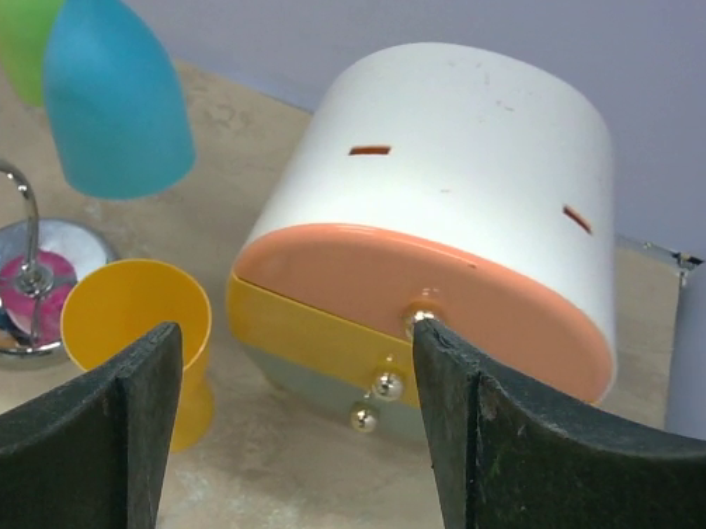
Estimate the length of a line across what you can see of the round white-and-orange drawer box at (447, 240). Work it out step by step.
Real span ≈ 20.3 cm
Edge pixels: (246, 243), (614, 239)
Span in pixels = sqrt((614 - 246)^2 + (243 - 239)^2) = 368 px
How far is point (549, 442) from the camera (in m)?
0.069
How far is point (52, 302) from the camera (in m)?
0.474
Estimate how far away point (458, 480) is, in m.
0.109
